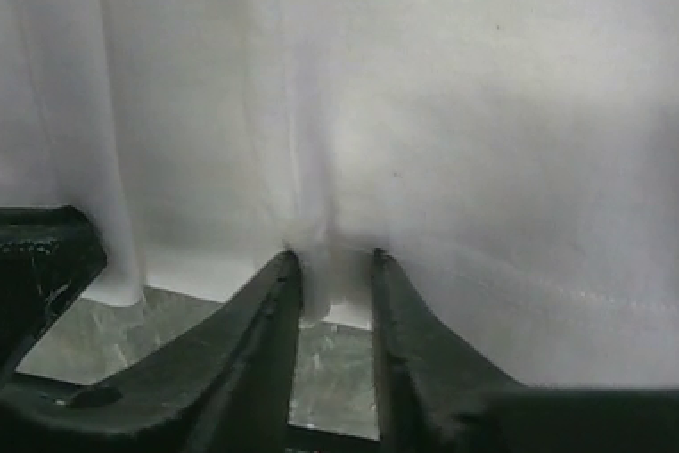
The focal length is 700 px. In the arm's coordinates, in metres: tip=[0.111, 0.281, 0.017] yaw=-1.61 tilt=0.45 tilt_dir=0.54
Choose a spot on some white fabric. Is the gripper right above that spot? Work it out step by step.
White fabric: at (549, 31)
Where the gripper would land: (338, 267)
Gap right in the image ≈ 0.038 m
Gap up in the image ≈ 0.054 m
Image right, in the arm's axes = (cos(yaw), sin(yaw)) = (cos(-1.61), sin(-1.61)) = (-0.039, -0.999)
Image up, in the arm's axes = (-sin(yaw), cos(yaw)) = (0.999, -0.039)
Move = gap right × image right + gap up × image up = 0.038 × (-0.039, -0.999) + 0.054 × (0.999, -0.039) = (0.052, -0.040) m
New position = tip + move = (0.111, 0.281) + (0.052, -0.040) = (0.163, 0.241) m
Distance to move = √(0.052² + (-0.040)²) = 0.066 m
Lined up (within 0.02 m)? 0.066 ≥ 0.02, so no
